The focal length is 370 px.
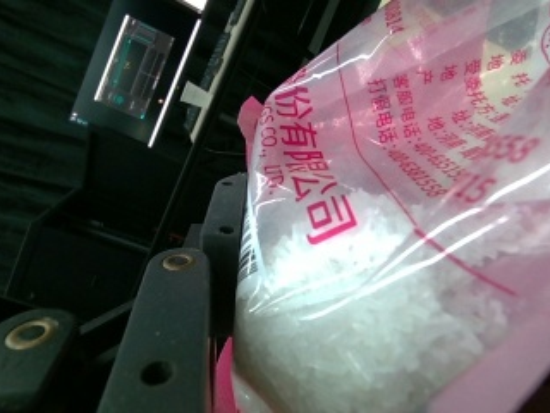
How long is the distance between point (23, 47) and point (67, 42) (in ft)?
0.754

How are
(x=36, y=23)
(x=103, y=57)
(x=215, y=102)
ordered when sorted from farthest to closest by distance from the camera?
(x=36, y=23) → (x=103, y=57) → (x=215, y=102)

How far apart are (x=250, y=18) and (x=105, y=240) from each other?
42.72 inches

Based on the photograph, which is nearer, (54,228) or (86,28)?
(54,228)

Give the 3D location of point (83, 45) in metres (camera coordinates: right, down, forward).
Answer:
(-1.004, -0.842, 1.932)

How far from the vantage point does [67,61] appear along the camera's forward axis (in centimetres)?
194.5

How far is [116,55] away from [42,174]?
97.7cm

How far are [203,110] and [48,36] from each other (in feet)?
4.230

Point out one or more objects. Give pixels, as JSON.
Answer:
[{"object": "bag", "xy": [421, 258]}]

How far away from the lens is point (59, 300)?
63.17 inches

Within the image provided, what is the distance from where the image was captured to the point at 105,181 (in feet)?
5.758

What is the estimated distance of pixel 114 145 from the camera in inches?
66.65

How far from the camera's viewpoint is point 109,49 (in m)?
1.484

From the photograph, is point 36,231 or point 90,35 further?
point 90,35

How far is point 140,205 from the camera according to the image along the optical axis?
1789mm

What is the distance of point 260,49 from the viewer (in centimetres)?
168.1

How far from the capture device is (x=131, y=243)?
161.9cm

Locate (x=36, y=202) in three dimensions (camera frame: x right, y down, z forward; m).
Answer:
(-1.356, -0.024, 2.099)
